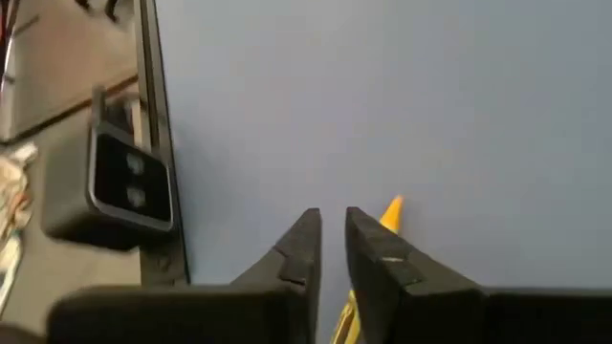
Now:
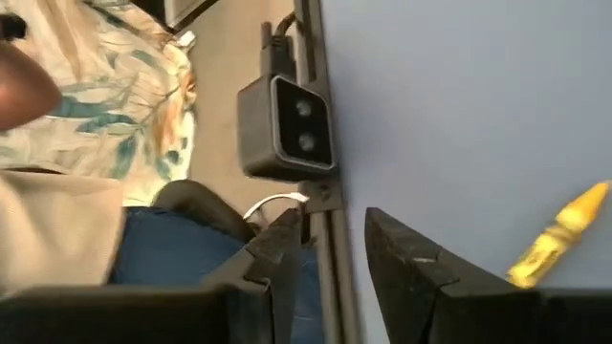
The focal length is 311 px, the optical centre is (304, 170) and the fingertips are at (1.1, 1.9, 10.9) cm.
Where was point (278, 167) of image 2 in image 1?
[96, 221]
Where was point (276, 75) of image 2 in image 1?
[102, 129]
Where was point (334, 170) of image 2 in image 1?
[174, 233]
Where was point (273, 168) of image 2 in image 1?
[87, 222]
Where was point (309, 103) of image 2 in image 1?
[143, 161]
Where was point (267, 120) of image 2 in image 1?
[82, 165]
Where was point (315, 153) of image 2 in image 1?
[147, 210]
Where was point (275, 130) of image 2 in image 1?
[92, 176]
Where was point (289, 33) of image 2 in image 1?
[129, 107]
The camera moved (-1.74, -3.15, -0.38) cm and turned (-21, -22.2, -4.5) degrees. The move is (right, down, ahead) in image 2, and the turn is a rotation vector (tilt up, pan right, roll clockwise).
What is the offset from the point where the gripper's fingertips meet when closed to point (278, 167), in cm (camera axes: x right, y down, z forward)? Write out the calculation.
In image 1: (96, 221)
Lens distortion: small
Corrected for the turn = (96, 221) rotated by (21, 22.2, 4.5) degrees = (241, 95)
Disparity in y = 95 - 167 = -72 px
Pixels from centre = 95 - 170 = -75 px
Depth = (focal length × move down - pixels from centre × move ahead) / disparity = (311 × (-3.15) - (-75) × (-0.38)) / (-72) = (-979.65 - 28.5) / (-72) = -1008.15 / (-72) = 14.0 cm
Right of the camera = (x - centre x) × depth / focal length = (278 - 304) × 14.0 / 311 = -1.2 cm
Down from the camera = (y - centre y) × depth / focal length = (167 - 170) × 14.0 / 311 = -0.1 cm
From the fingertips = (right, down, depth) - fingertips = (-1.2, -0.1, 14.0) - (1.1, 1.9, 10.9) = (-2.3, -2.0, 3.1) cm
Between the fingers? no
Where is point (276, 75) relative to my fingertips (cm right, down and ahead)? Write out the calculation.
In image 1: (102, 129)
Lens distortion: small
Corrected for the turn = (102, 129) rotated by (21, 22.2, 4.5) degrees = (240, 6)
Disparity in y = 6 - 75 = -69 px
Pixels from centre = 6 - 170 = -164 px
Depth = (focal length × move down - pixels from centre × move ahead) / disparity = (311 × (-3.15) - (-164) × (-0.38)) / (-69) = (-979.65 - 62.32) / (-69) = -1041.97 / (-69) = 15.1 cm
Right of the camera = (x - centre x) × depth / focal length = (276 - 304) × 15.1 / 311 = -1.4 cm
Down from the camera = (y - centre y) × depth / focal length = (75 - 170) × 15.1 / 311 = -4.6 cm
From the fingertips = (right, down, depth) - fingertips = (-1.4, -4.6, 15.1) - (1.1, 1.9, 10.9) = (-2.5, -6.5, 4.2) cm
Between the fingers? no
